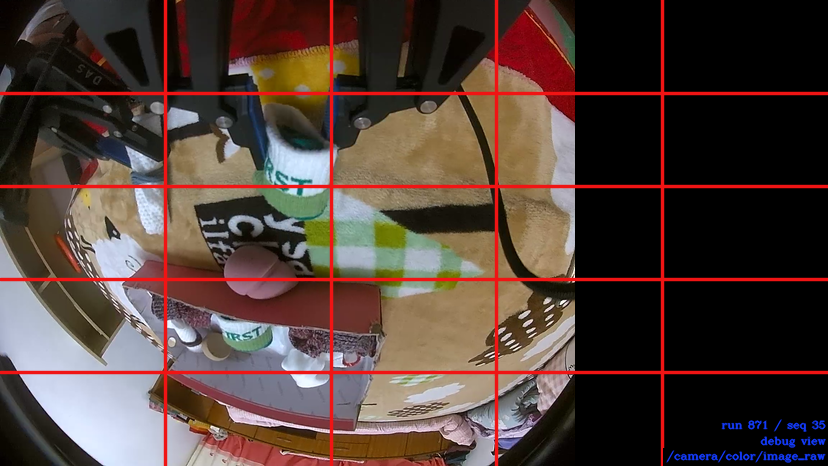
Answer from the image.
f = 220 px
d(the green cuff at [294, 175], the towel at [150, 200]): 127 millimetres
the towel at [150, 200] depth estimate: 148 millimetres
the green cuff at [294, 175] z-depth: 95 millimetres
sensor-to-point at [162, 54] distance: 44 millimetres
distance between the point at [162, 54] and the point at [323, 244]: 138 millimetres
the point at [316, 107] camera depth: 115 millimetres
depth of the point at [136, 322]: 455 millimetres
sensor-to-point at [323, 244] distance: 148 millimetres
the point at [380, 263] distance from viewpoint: 143 millimetres
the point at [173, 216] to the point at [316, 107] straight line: 152 millimetres
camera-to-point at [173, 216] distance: 177 millimetres
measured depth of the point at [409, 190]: 120 millimetres
